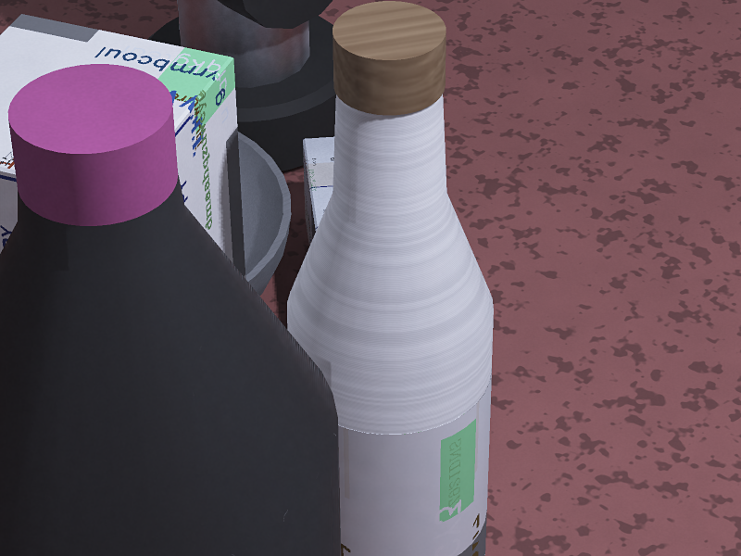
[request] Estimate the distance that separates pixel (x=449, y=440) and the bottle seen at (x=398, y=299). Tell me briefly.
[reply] I'd say 2.1 inches.
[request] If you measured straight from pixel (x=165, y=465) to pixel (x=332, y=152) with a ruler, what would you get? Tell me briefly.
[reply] My estimate is 18.2 inches.
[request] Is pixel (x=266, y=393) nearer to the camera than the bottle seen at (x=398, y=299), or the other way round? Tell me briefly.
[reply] Pretty sure it's pixel (x=266, y=393).
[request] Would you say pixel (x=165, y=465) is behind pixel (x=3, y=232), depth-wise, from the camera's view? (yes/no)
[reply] no
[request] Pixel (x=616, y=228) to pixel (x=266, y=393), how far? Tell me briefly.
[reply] Roughly 19.1 inches.
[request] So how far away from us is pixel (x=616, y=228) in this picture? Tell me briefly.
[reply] 34.9 inches or so.
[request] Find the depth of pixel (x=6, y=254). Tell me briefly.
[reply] It's roughly 16.2 inches from the lens.
